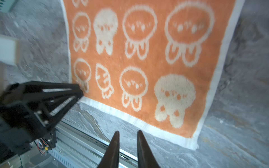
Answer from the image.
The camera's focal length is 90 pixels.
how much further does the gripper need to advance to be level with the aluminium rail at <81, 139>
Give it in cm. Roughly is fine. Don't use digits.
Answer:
ten centimetres
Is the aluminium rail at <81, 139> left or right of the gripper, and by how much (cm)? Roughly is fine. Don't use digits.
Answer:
twelve centimetres to the left
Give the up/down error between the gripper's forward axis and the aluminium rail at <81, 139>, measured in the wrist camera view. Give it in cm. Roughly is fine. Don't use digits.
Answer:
sixteen centimetres down
